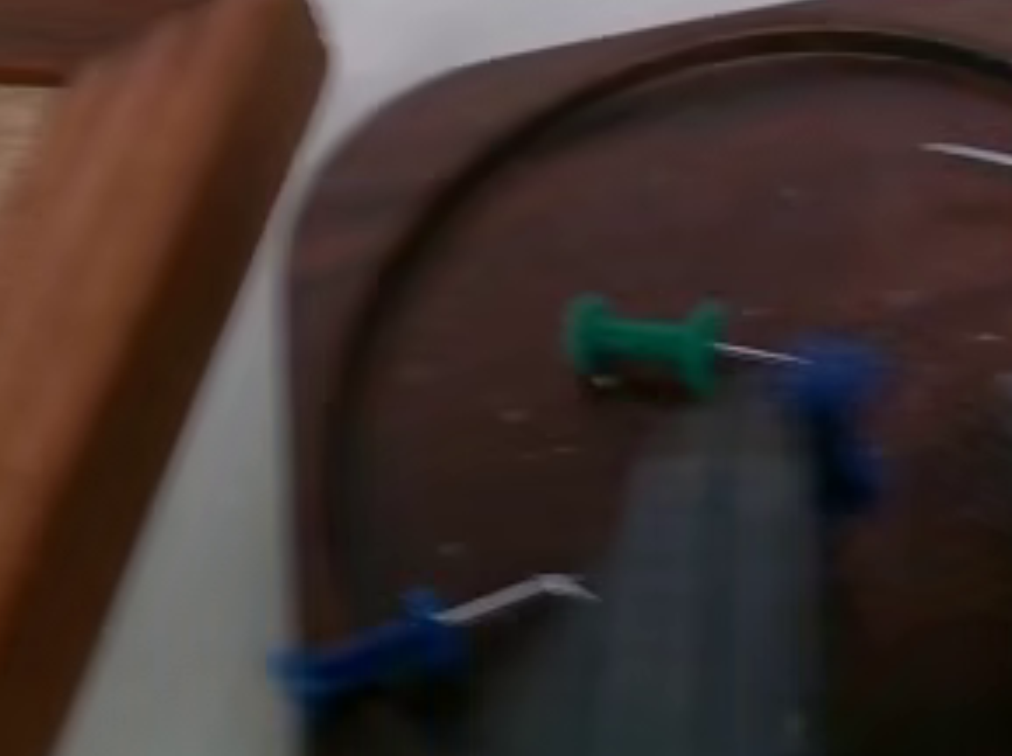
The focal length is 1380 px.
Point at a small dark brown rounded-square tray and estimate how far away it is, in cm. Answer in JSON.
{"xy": [765, 187], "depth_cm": 13.6}
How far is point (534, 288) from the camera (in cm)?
12.9
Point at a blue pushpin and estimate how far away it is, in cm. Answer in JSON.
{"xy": [414, 645], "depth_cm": 10.7}
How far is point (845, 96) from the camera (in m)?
0.14
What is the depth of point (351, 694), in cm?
10.7
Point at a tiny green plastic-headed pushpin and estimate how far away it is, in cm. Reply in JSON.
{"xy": [611, 344], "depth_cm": 12.3}
